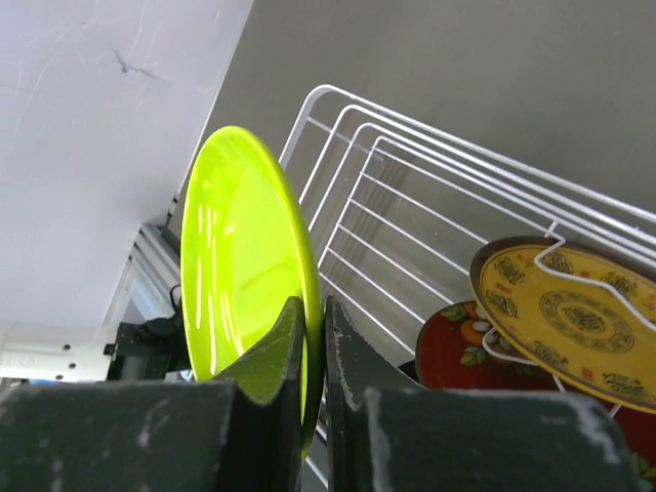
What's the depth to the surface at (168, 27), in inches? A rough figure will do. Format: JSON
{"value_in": 25}
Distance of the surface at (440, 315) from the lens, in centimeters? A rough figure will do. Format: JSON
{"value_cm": 30}
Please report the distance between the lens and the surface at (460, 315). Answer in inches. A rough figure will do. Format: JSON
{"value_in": 12}
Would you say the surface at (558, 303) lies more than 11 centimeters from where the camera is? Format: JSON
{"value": true}
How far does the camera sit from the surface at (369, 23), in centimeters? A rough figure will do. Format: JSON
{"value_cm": 46}
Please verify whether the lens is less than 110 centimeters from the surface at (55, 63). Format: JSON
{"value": true}
